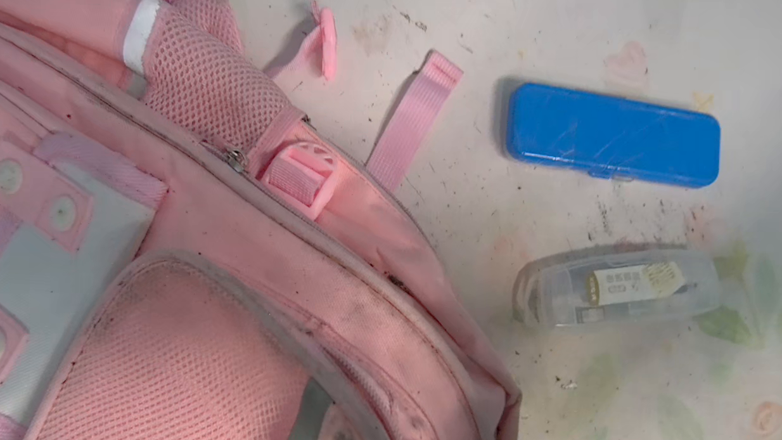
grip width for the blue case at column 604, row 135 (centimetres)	5
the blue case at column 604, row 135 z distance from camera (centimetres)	30
